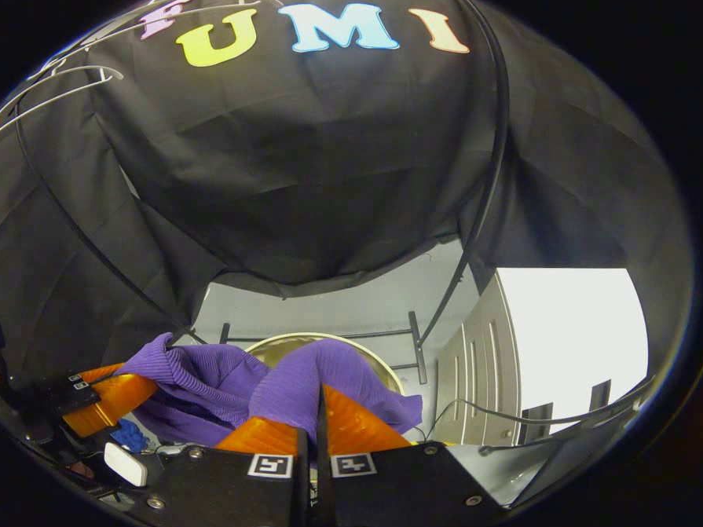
Query: Please verify whether the lens is less than 18 in from the spot at x=190, y=251.
Result: no
Query: If I'm looking through this camera, how far away is the spot at x=459, y=384 in inches? Number only.
Result: 23.1
Query: Where along the depth axis is the spot at x=316, y=441, counting from the camera in inches? Number only.
Result: 3.3
